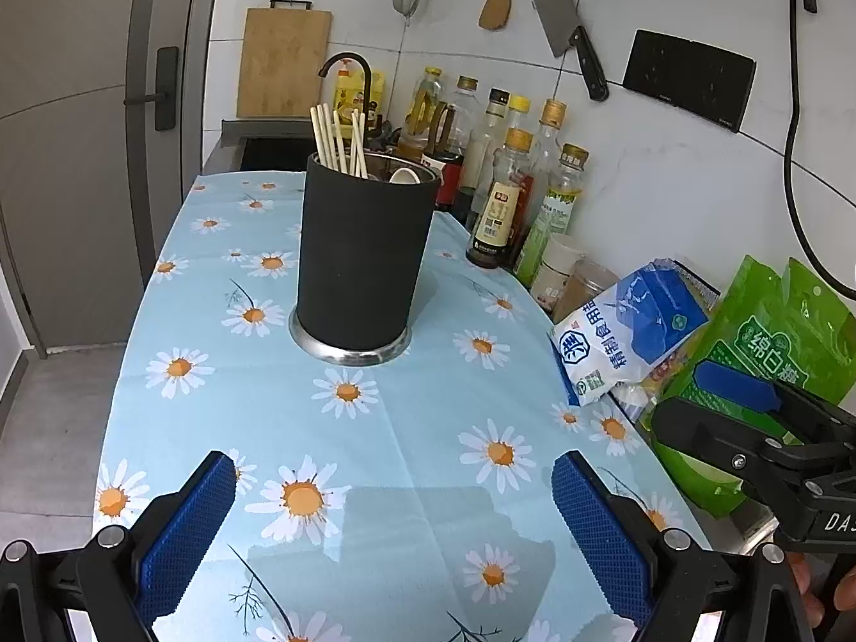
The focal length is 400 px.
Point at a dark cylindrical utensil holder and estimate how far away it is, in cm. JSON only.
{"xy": [364, 231], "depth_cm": 27.6}
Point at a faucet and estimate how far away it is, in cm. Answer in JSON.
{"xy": [347, 55], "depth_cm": 83.5}
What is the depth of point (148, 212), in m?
1.116
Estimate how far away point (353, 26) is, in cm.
91.4
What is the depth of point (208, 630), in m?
0.159
